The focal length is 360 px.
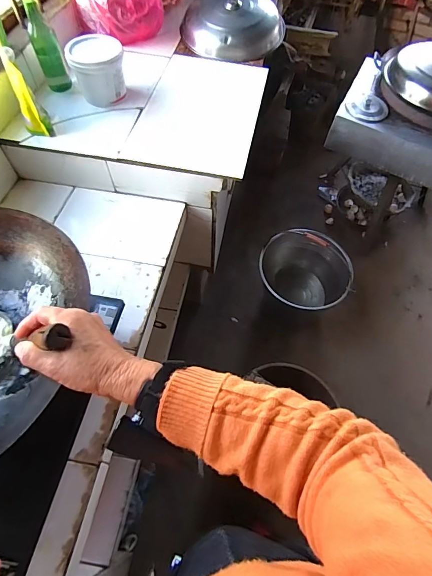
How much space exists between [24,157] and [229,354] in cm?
94.9

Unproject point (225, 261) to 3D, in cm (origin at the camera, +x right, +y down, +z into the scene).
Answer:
(4.1, -11.7, 155.0)

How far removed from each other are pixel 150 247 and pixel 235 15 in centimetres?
81.5

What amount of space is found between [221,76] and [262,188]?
804mm

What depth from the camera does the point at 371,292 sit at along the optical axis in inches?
60.11

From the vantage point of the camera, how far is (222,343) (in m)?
1.445

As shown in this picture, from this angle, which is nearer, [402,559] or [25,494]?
[402,559]

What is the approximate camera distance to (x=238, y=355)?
1.455 metres

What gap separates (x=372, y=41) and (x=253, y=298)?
1.808 meters

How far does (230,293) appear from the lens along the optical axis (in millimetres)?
1574

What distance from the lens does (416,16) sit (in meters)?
2.018

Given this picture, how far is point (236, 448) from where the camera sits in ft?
1.076

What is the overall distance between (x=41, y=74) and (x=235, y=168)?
0.605m

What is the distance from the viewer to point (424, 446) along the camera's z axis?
128.3cm

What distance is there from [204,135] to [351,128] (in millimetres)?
564

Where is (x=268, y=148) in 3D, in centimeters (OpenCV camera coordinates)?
(26.3, -70.7, 175.6)

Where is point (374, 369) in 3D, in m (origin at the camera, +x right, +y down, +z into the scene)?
(0.606, 0.306, 1.394)

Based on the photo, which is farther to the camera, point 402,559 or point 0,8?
point 0,8

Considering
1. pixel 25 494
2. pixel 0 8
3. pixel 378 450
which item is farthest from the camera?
pixel 0 8

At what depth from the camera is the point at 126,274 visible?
849mm

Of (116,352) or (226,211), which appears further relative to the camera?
(226,211)

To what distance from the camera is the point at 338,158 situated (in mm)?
1867

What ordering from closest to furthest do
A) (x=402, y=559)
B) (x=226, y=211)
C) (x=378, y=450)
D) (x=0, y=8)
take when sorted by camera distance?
(x=402, y=559) → (x=378, y=450) → (x=0, y=8) → (x=226, y=211)
